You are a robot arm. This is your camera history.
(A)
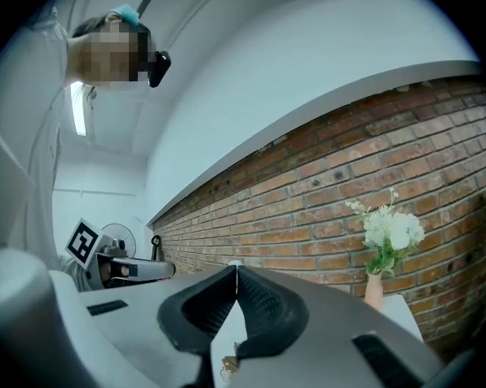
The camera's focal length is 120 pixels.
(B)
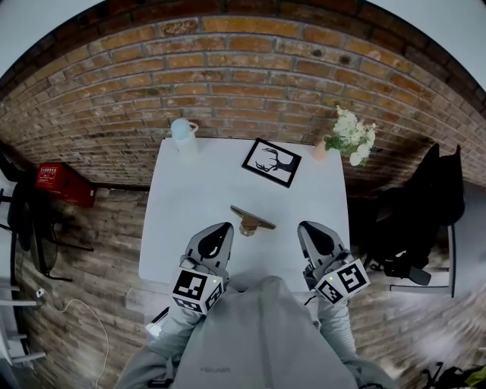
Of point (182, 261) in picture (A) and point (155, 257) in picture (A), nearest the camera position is point (182, 261) in picture (A).
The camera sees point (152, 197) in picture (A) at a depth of 1.6 meters.
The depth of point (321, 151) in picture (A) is 0.4 meters.
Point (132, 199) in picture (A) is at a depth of 2.1 meters.
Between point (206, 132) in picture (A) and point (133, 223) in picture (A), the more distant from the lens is point (133, 223) in picture (A).
